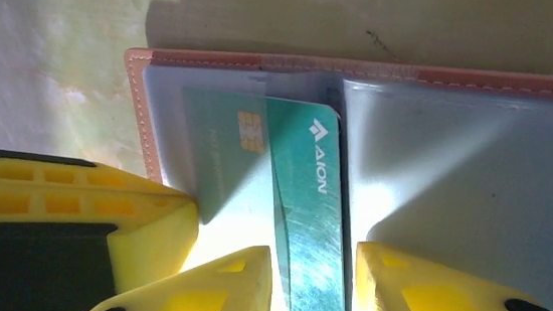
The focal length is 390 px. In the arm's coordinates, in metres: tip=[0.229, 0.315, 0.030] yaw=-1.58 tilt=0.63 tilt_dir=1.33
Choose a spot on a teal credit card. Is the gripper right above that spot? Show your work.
Teal credit card: at (235, 128)
Spot straight below the gripper: (334, 242)
Gap right in the image ≈ -0.031 m
Gap up in the image ≈ 0.026 m
Image right, in the arm's axes = (cos(yaw), sin(yaw)) = (cos(-1.58), sin(-1.58)) = (-0.009, -1.000)
Image up, in the arm's axes = (-sin(yaw), cos(yaw)) = (1.000, -0.009)
Move = gap right × image right + gap up × image up = -0.031 × (-0.009, -1.000) + 0.026 × (1.000, -0.009) = (0.026, 0.031) m
Target = tip + move = (0.229, 0.315) + (0.026, 0.031) = (0.255, 0.346) m
Distance to move = √(0.026² + 0.031²) = 0.040 m
Lined up (within 0.02 m)? 0.040 ≥ 0.02, so no
